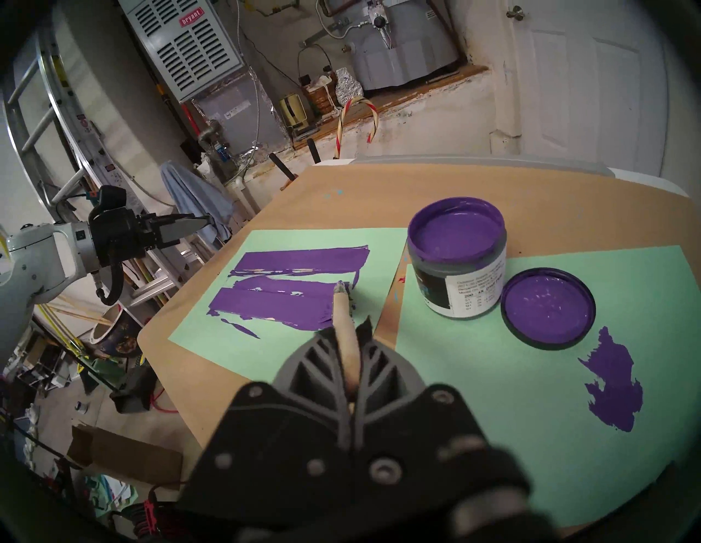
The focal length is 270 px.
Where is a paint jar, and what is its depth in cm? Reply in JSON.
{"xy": [456, 244], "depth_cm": 19.6}
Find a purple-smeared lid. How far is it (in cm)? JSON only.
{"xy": [548, 308], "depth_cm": 19.2}
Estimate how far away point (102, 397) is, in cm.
147.0
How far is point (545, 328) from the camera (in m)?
0.18
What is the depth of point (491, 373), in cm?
18.2
